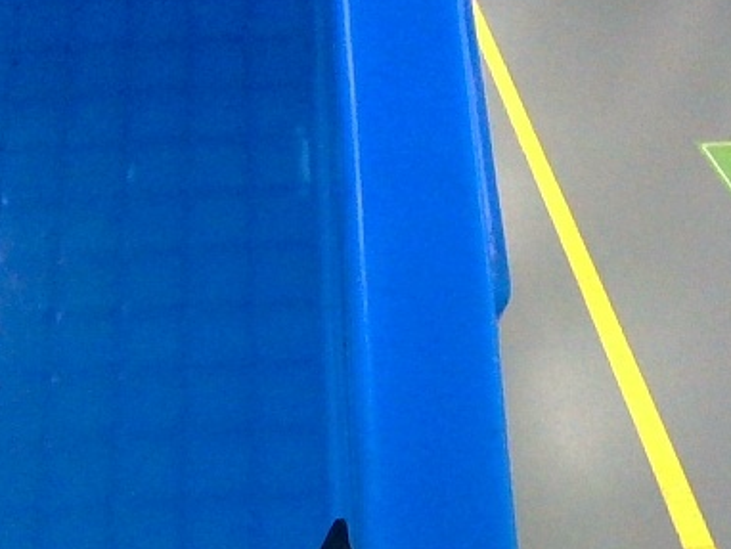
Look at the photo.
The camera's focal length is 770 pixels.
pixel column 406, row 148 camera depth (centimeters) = 8.8
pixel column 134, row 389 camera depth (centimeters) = 23.6
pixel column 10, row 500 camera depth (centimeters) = 22.1
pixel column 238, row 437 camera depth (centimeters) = 23.1
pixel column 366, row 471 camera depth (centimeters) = 7.6
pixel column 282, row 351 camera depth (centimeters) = 24.3
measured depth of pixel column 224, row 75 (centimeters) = 28.1
